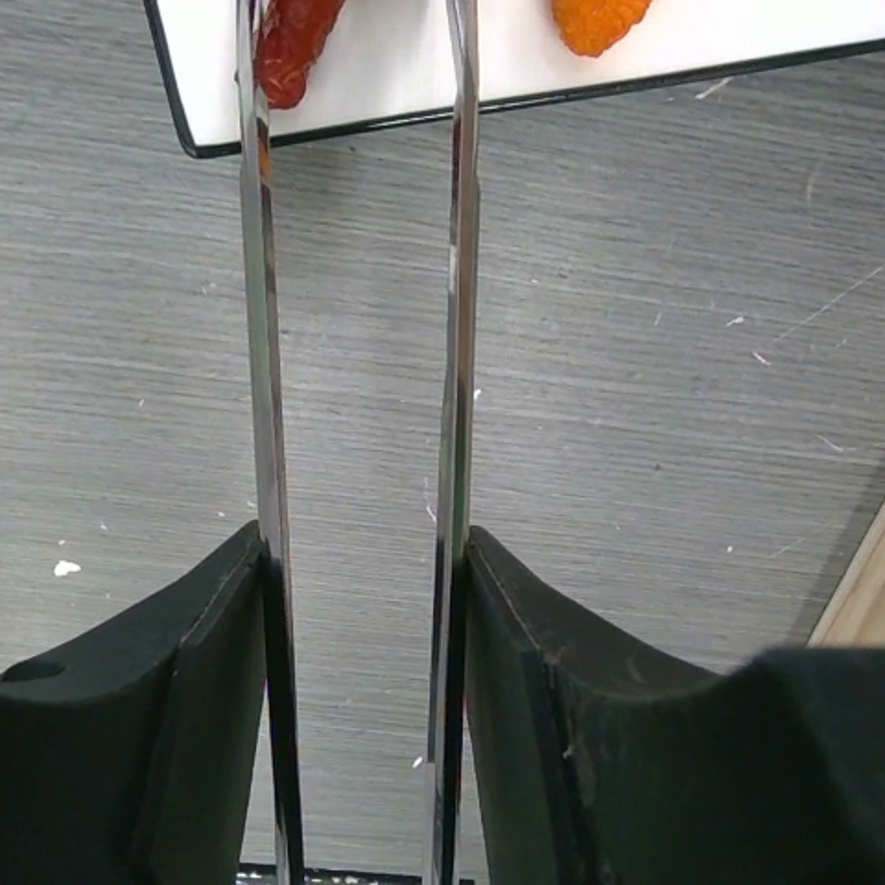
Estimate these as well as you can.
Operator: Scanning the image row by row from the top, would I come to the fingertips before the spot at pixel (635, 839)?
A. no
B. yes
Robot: B.
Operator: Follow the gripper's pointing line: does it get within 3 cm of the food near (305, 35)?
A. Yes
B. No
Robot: B.
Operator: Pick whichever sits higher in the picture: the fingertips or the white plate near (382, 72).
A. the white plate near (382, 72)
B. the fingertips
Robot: A.
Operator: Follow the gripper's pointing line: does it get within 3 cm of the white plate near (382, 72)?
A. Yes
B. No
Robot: B.
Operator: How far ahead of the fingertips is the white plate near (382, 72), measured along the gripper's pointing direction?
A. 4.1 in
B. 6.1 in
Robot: A.
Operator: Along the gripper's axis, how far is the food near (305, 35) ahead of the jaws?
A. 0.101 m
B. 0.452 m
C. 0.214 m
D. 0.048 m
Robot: A.
